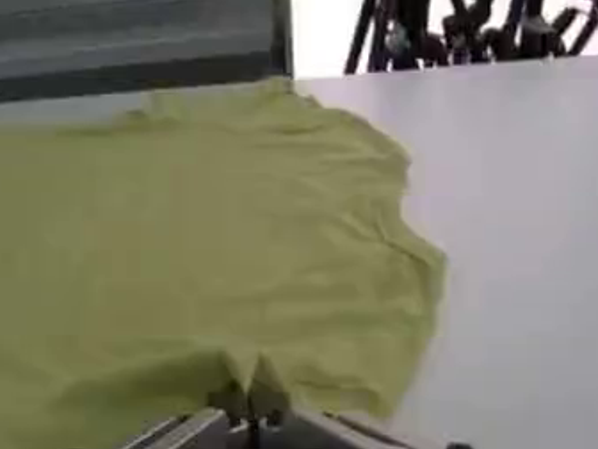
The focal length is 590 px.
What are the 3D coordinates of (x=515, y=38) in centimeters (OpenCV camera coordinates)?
(41.4, -35.7, 122.7)

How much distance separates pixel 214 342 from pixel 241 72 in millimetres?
1229

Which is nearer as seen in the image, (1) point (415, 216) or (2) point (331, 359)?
(2) point (331, 359)

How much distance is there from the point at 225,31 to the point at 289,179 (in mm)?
740

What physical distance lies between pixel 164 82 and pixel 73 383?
127.7cm

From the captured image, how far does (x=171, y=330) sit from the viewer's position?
1.023ft

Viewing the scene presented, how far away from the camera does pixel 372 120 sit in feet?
1.793

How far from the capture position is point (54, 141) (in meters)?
0.549

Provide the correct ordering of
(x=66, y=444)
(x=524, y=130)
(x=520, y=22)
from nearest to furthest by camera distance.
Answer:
(x=66, y=444), (x=524, y=130), (x=520, y=22)

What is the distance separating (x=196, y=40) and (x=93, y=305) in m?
0.846

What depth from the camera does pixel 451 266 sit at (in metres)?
0.354

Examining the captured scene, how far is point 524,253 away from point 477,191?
7.7 centimetres

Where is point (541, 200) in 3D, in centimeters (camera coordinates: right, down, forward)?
(16.0, -1.5, 41.4)

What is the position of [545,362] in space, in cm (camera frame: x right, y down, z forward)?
(11.5, 6.5, 28.6)

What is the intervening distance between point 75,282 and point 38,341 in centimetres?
5.4

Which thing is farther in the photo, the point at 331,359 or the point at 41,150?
the point at 41,150

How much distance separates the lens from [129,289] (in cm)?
34.7

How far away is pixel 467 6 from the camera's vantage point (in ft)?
4.123

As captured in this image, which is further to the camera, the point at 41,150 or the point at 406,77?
the point at 406,77

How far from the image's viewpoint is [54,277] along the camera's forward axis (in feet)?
1.182

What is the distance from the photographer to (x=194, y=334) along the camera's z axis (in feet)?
1.010

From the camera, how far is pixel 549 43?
1.279 metres

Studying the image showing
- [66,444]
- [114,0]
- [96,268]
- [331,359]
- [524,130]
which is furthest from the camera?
[114,0]
